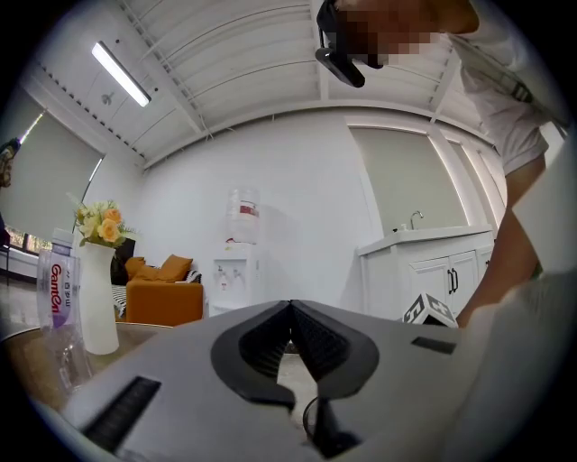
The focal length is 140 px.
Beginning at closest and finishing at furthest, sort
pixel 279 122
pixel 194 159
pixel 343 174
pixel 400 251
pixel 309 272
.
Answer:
pixel 400 251 < pixel 309 272 < pixel 343 174 < pixel 279 122 < pixel 194 159

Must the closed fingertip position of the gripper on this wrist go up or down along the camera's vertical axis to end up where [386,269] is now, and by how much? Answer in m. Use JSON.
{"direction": "down", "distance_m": 0.156}

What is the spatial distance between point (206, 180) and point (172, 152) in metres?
1.786

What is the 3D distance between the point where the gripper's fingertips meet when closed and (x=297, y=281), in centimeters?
96.8

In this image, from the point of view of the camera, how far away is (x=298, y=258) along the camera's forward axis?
3.492 ft

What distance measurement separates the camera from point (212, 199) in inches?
56.21

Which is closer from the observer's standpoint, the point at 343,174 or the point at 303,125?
the point at 343,174

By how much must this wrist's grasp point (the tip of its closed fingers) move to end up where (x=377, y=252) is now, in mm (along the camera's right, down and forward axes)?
(531, 80, 634)

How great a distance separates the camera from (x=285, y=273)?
1.047 meters

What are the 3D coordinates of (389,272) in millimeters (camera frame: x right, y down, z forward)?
(515, 215, 595)

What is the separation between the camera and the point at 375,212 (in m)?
1.057

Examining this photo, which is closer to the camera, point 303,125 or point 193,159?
point 303,125

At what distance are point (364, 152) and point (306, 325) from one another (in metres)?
1.926

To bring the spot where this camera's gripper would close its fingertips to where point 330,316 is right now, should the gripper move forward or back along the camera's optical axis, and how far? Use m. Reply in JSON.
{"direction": "back", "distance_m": 0.034}

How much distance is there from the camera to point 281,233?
1.153 metres

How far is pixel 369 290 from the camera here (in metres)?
0.816

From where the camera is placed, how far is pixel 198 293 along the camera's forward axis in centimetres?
106.4

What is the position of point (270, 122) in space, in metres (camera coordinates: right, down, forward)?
(-0.286, -1.612, 1.700)

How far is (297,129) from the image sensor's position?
5.055ft

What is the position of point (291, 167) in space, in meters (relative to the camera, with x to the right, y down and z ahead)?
(0.025, -0.662, 1.348)

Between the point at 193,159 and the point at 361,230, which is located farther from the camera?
the point at 193,159

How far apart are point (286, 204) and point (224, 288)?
2.775ft

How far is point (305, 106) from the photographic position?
148.8 cm

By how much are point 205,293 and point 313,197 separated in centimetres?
137.7

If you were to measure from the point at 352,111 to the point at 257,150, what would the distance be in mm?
1546

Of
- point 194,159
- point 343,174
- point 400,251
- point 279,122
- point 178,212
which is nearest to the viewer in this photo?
point 400,251

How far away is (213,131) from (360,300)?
2881 millimetres
